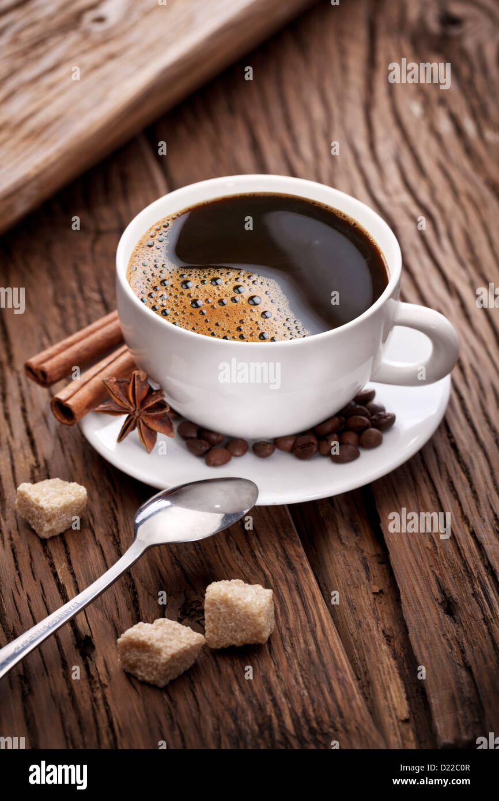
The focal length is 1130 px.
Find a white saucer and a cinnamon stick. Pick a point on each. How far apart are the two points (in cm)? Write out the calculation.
White saucer: at (285, 465), depth ≈ 41.1 cm
Cinnamon stick: at (75, 351), depth ≈ 44.7 cm
Gap in the image plane ≈ 9.3 cm
Depth gap = 44.7 − 41.1 = 3.6 cm
Total distance = √(gap in the image plane² + depth gap²) = √(9.3² + 3.6²) = 10.0 cm
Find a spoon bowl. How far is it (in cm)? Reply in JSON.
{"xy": [193, 510], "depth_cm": 39.4}
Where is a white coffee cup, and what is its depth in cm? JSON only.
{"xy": [282, 365], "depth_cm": 38.1}
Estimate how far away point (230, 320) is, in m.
0.400
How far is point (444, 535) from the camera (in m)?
0.409
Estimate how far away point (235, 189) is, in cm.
43.5
